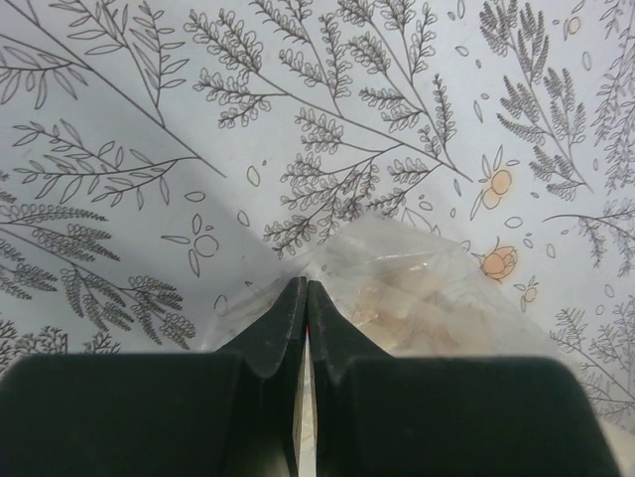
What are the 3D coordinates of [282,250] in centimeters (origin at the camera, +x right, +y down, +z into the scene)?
(-1.0, 0.3, 14.6)

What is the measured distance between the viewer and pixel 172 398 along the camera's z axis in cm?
3.1

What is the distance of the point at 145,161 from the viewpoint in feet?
0.40

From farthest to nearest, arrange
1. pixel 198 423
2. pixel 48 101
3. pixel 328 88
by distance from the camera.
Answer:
1. pixel 328 88
2. pixel 48 101
3. pixel 198 423

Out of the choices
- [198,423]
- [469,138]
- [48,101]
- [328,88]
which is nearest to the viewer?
[198,423]

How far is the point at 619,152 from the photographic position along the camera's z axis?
7.22 inches

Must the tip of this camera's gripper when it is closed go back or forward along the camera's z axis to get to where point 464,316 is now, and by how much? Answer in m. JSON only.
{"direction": "forward", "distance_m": 0.033}

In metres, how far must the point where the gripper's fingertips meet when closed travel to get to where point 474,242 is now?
0.08

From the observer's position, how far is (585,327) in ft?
0.70

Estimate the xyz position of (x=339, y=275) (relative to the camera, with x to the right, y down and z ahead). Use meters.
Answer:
(0.012, 0.013, 0.156)

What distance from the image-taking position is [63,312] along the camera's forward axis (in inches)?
5.05

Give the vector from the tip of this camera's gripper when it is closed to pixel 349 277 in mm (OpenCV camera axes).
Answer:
(18, -4, 8)

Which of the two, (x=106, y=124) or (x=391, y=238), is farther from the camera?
(x=391, y=238)

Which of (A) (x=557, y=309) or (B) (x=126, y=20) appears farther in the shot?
(A) (x=557, y=309)

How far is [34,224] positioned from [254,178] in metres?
0.07

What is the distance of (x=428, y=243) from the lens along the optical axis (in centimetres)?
16.4

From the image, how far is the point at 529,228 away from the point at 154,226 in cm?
16.2

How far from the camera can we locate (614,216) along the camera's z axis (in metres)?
0.19

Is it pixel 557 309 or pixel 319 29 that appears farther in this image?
pixel 557 309

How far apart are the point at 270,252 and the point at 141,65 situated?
73mm

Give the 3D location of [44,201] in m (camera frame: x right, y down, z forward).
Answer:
(-0.081, -0.012, 0.118)

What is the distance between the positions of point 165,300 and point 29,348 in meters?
0.05

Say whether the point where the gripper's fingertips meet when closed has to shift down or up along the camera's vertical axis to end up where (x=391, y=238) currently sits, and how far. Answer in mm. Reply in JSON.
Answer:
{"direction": "up", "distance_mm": 19}

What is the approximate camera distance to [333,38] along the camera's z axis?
129 mm

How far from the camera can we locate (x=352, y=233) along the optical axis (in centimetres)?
15.2

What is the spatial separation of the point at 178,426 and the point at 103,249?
11.3 centimetres

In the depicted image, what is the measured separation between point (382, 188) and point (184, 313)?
0.09m
